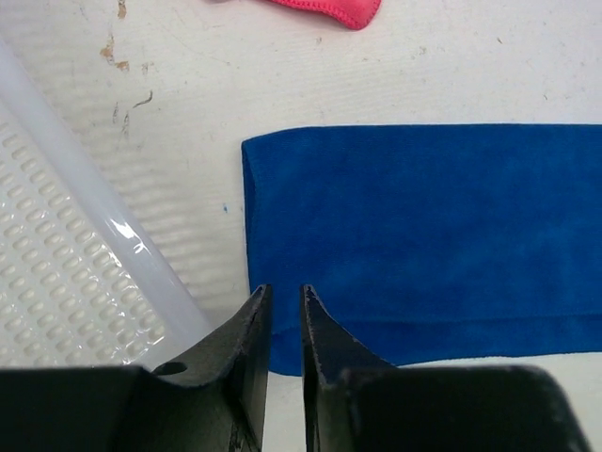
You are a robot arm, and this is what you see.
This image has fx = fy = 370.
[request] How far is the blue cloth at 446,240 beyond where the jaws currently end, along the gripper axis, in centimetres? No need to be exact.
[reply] 8 centimetres
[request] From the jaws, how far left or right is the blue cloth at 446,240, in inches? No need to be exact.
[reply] 4 inches to the right
